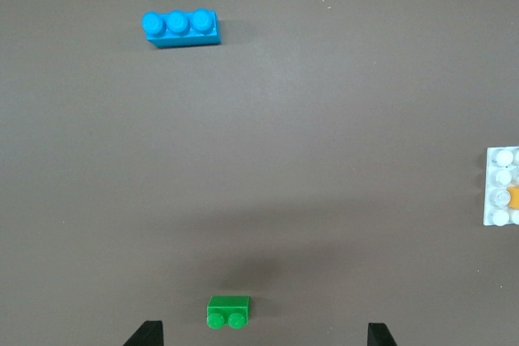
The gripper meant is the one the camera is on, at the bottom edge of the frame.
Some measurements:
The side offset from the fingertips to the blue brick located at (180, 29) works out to 13.0 cm left.
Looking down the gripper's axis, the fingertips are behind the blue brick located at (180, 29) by 30.7 cm.
